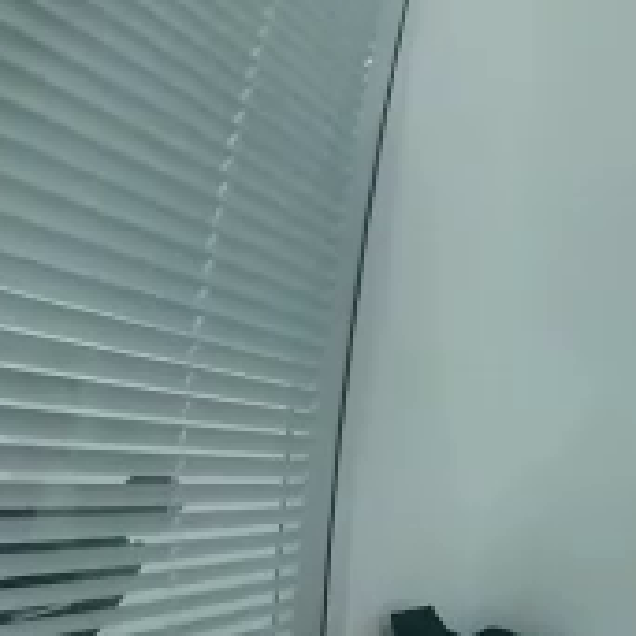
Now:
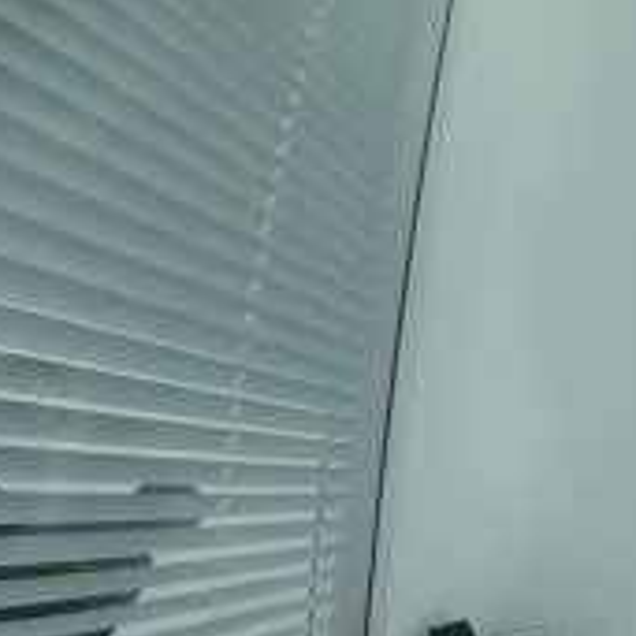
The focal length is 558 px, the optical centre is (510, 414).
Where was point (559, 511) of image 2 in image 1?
[517, 495]
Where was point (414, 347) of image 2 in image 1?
[379, 337]
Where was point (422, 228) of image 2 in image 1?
[386, 222]
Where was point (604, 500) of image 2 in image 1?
[559, 484]
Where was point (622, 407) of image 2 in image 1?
[577, 394]
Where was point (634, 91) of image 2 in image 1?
[591, 81]
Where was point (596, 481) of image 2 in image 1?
[552, 466]
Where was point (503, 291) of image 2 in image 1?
[463, 283]
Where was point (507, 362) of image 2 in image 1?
[467, 351]
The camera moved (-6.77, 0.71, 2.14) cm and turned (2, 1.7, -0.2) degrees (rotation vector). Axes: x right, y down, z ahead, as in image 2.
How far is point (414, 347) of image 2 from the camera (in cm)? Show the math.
Same point in image 1: (379, 337)
Lens distortion: small
With the camera's turn undone = (379, 337) rotated by (-2, -1.7, 0.2) degrees = (362, 356)
Disparity in x = 362 - 414 = -52 px
Pixels from centre = 362 - 510 = -148 px
Depth = (focal length * move right - pixels from centre * move ahead) / disparity = (558 * (-6.77) - (-148) * 2.14) / (-52) = (-3777.66 - (-316.72)) / (-52) = -3460.94 / (-52) = 66.6 cm
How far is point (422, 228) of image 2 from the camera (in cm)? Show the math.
Same point in image 1: (386, 222)
Lens distortion: too large to triangulate
Depth ≈ 65.7 cm
